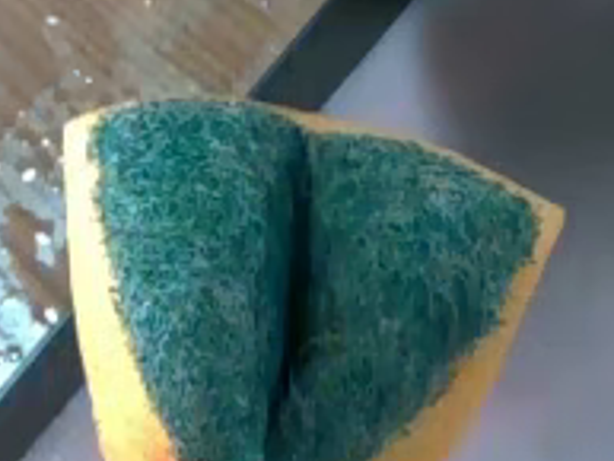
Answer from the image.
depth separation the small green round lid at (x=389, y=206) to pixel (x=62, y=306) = Small green round lid not visible.
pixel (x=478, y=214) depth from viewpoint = 11 cm.
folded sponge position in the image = (x=294, y=309)
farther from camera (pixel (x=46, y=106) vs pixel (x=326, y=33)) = Pixel (x=46, y=106).
